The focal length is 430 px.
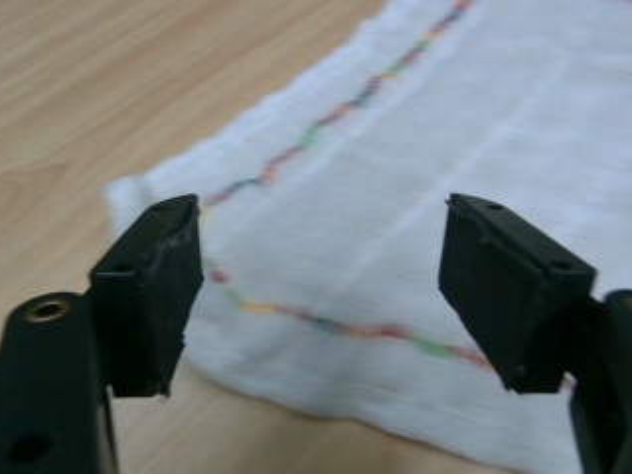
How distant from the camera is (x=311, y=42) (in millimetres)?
210

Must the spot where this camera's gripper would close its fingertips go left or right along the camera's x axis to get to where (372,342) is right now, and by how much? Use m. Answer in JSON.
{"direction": "right", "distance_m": 0.019}

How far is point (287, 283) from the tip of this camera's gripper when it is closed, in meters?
0.049

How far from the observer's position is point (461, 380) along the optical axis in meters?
0.136

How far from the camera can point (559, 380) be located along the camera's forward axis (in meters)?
0.080

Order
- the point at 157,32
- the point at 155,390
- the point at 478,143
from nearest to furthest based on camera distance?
the point at 155,390
the point at 478,143
the point at 157,32

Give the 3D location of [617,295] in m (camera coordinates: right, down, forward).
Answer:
(0.051, 0.010, 0.074)

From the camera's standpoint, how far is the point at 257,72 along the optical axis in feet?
0.659

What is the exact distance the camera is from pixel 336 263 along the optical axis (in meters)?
0.154

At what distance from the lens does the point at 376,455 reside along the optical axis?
0.126 metres

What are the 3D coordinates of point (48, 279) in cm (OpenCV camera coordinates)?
(-9.9, 1.6, 15.3)

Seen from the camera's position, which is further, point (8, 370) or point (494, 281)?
point (494, 281)

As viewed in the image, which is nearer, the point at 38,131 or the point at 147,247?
the point at 147,247

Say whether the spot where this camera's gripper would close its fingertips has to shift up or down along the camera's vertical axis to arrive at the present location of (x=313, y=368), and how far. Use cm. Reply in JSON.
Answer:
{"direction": "down", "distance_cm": 4.7}

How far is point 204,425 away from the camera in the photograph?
130mm

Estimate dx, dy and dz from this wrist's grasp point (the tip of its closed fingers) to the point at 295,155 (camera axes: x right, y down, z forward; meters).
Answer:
(-0.008, -0.029, 0.070)

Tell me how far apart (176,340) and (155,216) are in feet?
0.088

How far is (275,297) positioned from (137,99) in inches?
4.65

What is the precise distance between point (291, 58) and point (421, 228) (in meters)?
0.106

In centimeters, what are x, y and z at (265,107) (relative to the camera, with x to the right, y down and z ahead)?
(-2.3, -5.8, 19.0)

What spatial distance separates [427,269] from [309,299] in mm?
43

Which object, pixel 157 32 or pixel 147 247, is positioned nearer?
pixel 147 247

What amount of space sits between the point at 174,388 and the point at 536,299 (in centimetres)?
10.9

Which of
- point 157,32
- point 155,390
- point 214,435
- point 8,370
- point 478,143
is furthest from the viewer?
point 157,32

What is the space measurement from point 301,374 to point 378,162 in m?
0.088

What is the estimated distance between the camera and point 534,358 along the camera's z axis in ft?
0.260

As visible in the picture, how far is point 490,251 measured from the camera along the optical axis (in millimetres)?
89
